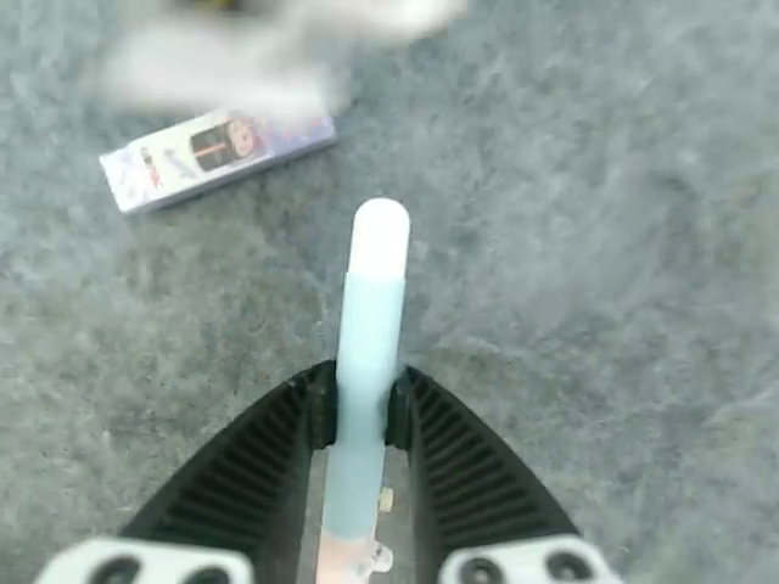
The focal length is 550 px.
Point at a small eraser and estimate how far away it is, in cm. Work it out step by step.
Pixel: (209, 151)
Edge pixels: (206, 115), (230, 181)
Apparent span = sqrt((230 - 206)**2 + (181 - 115)**2) = 70 px
Actual span ~ 2.0 cm
Distance = focal length * actual span / apparent span = 550 * 2.0 / 70 = 15.7 cm
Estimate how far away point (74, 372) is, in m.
0.165
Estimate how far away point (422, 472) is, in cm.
10.1
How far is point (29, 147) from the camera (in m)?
0.158
